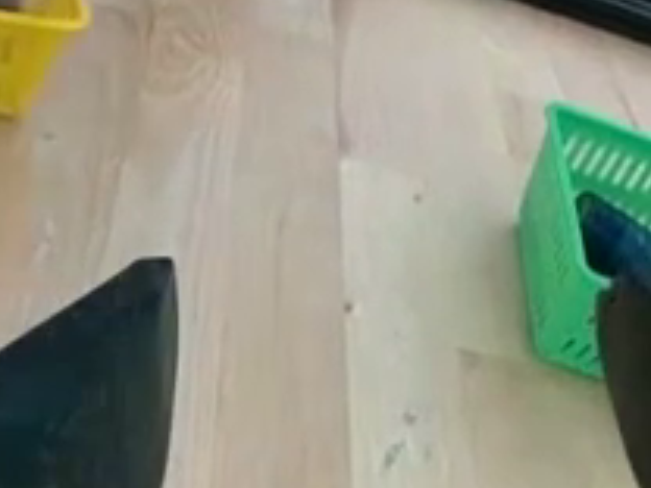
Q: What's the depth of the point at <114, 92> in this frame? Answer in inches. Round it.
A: I'd say 17 in.
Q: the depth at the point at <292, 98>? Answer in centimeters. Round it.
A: 47 cm.
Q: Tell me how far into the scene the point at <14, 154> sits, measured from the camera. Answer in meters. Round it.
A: The camera is 0.38 m from the point at <14, 154>.
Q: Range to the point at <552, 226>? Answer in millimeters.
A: I'd estimate 412 mm.
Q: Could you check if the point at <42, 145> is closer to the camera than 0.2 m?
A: No.
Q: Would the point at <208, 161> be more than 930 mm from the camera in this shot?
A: No.
